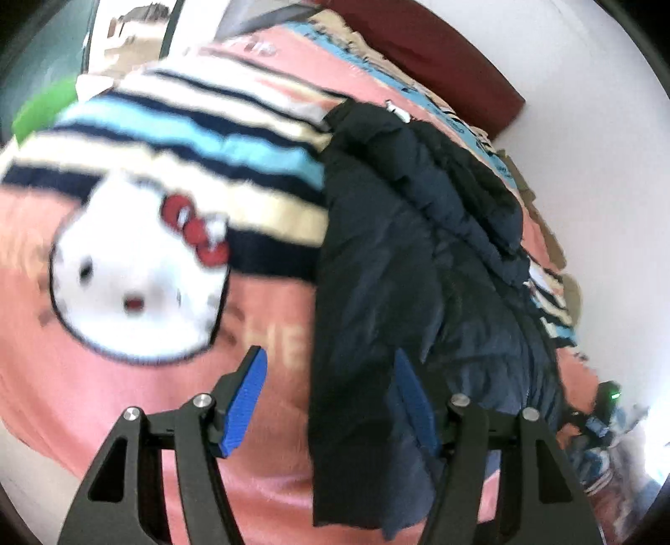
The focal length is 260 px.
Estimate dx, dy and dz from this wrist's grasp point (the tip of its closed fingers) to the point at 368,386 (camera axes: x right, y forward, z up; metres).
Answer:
(0.022, 0.004, -0.024)

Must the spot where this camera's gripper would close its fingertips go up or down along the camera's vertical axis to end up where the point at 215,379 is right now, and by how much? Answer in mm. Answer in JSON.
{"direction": "down", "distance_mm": 21}

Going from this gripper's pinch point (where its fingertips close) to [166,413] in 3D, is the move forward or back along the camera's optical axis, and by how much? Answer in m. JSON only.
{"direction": "back", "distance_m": 0.064}

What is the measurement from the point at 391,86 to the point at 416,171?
35.94 inches

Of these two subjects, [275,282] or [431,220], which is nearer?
[275,282]

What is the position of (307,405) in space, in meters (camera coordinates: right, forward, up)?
(-0.015, 0.150, -0.079)

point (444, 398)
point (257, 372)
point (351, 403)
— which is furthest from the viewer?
point (351, 403)

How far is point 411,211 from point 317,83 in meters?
0.40

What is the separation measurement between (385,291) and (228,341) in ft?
0.36

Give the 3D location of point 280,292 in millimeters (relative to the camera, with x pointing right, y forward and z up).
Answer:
(-35, 177, -7)

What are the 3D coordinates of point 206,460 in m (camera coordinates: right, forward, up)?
(-0.031, 0.047, -0.045)

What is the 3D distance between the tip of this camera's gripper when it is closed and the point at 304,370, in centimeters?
4.2

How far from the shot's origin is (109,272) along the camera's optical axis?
11.1 centimetres

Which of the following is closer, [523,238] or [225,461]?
[225,461]

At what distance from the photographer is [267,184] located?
0.21 meters

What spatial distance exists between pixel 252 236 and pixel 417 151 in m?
0.22

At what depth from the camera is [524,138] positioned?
1.19 metres

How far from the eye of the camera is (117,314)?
10.7 centimetres

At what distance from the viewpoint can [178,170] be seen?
178 mm

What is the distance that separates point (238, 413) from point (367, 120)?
1.060ft

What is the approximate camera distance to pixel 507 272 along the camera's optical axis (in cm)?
34.2

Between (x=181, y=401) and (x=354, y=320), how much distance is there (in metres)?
0.11

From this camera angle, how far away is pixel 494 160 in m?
1.19

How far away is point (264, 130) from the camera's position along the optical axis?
0.27 meters

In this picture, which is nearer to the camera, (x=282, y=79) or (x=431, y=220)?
(x=431, y=220)

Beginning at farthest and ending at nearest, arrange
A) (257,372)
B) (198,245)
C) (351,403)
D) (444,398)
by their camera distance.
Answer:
1. (198,245)
2. (351,403)
3. (257,372)
4. (444,398)

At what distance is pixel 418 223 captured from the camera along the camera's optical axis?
26.2cm
